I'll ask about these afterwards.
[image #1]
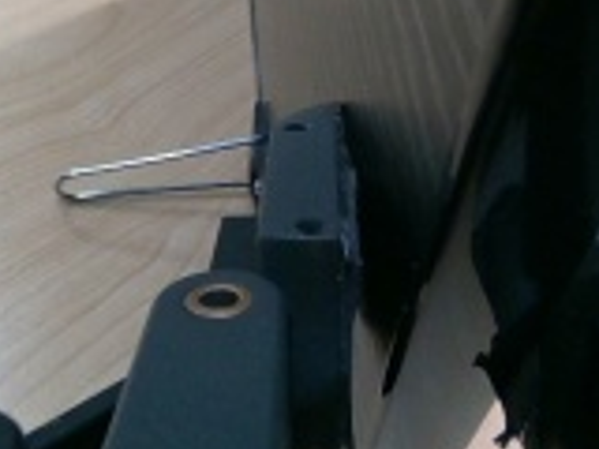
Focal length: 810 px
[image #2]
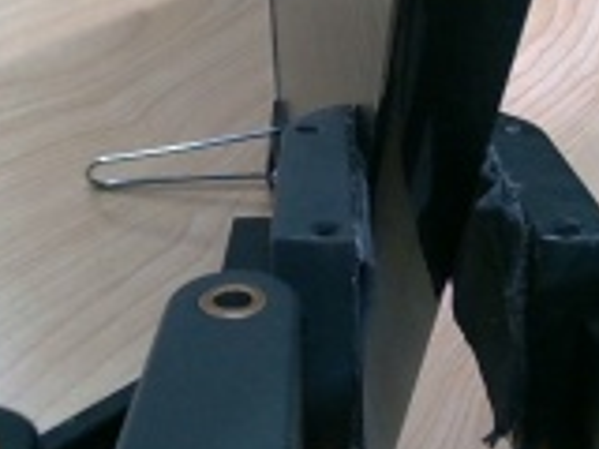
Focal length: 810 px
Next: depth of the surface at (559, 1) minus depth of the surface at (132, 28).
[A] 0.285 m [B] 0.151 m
B
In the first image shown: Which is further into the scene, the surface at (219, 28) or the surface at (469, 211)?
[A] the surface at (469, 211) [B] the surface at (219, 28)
B
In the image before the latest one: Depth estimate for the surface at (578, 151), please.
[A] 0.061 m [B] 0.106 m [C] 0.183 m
A
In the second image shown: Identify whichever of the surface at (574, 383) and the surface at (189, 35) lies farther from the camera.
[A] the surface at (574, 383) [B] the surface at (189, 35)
B
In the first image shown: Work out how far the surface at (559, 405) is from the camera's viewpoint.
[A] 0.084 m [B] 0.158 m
A
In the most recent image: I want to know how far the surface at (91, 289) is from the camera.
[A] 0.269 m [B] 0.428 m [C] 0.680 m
A
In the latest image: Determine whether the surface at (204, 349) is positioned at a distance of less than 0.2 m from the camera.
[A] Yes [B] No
A
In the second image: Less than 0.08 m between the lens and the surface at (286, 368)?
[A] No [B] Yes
B
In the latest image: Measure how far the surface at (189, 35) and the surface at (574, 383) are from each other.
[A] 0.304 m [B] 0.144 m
A
